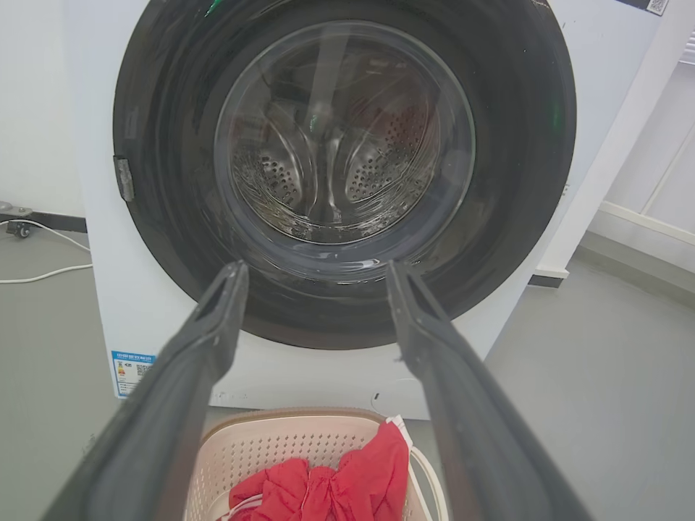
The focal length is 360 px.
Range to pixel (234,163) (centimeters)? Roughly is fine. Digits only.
43
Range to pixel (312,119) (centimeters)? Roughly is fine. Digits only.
43
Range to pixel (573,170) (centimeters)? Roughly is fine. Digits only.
45
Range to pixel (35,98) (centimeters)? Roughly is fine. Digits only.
82
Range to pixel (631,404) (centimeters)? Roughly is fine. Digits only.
89
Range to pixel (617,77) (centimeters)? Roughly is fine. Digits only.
39
